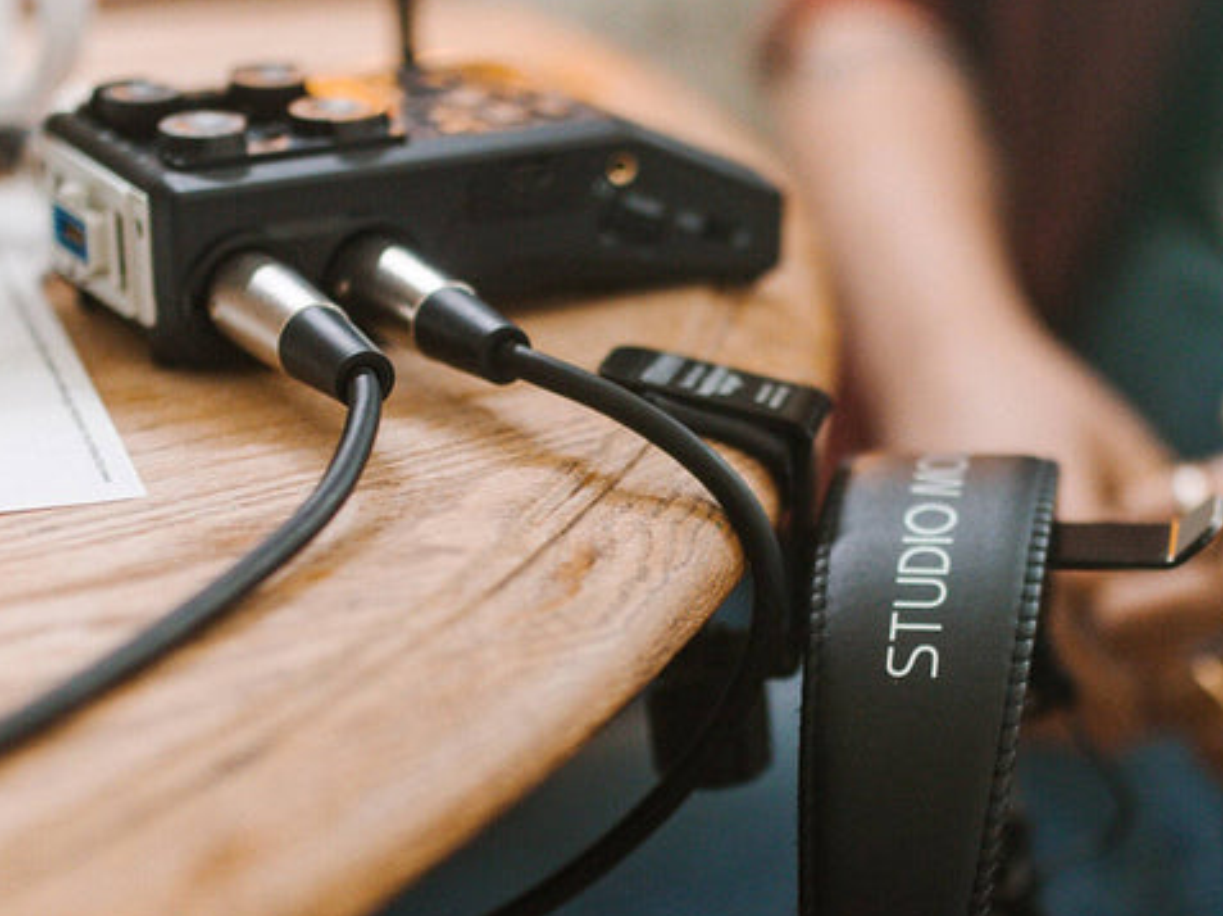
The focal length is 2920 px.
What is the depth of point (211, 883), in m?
0.469
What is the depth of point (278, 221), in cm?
63.5
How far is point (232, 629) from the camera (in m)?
0.526
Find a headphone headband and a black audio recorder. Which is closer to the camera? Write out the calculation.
Headphone headband: at (908, 763), depth ≈ 54.1 cm
Black audio recorder: at (385, 175), depth ≈ 64.9 cm
Depths: 54.1 < 64.9
Answer: headphone headband
